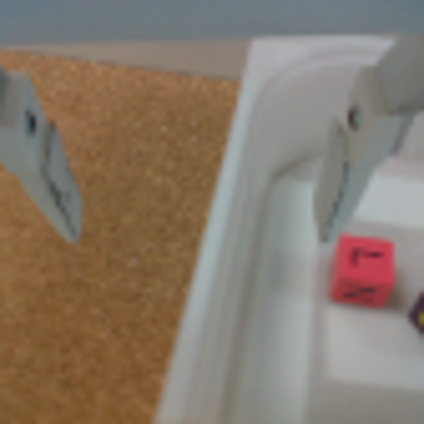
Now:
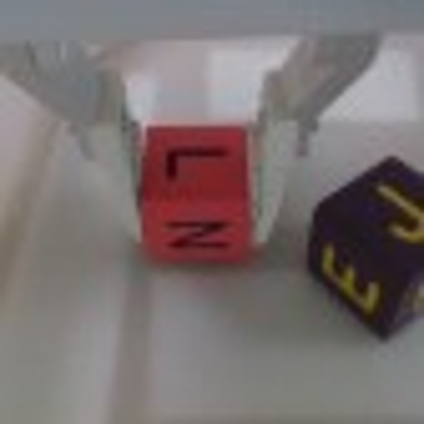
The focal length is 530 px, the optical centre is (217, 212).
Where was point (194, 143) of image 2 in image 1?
[363, 249]
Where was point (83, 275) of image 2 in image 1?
[290, 301]
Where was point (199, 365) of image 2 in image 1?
[352, 357]
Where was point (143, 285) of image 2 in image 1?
[322, 311]
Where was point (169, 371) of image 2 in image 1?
[337, 357]
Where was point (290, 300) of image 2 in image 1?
[398, 331]
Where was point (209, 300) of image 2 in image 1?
[356, 325]
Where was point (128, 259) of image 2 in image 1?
[313, 297]
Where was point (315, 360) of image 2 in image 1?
[410, 363]
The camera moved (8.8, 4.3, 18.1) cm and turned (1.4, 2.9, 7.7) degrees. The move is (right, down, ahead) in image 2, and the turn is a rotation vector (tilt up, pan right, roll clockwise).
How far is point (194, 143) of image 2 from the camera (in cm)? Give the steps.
In image 1: (363, 249)
Lens distortion: small
With the camera's turn undone = (363, 249) rotated by (-1.4, -2.9, -7.7) degrees = (339, 244)
Disparity in x = 339 − 194 = 145 px
Pixels from centre = 339 − 217 = 122 px
Depth = (focal length × move right − pixels from centre × move ahead) ÷ disparity = (530 × 8.8 − 122 × 18.1) ÷ 145 = (4664 − 2208.2) ÷ 145 = 2455.8 ÷ 145 = 16.9 cm
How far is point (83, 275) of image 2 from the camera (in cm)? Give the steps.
In image 1: (290, 301)
Lens distortion: small
With the camera's turn undone = (290, 301) rotated by (-1.4, -2.9, -7.7) degrees = (275, 305)
Disparity in x = 275 − 83 = 192 px
Pixels from centre = 275 − 217 = 58 px
Depth = (focal length × move right − pixels from centre × move ahead) ÷ disparity = (530 × 8.8 − 58 × 18.1) ÷ 192 = (4664 − 1049.8) ÷ 192 = 3614.2 ÷ 192 = 18.8 cm
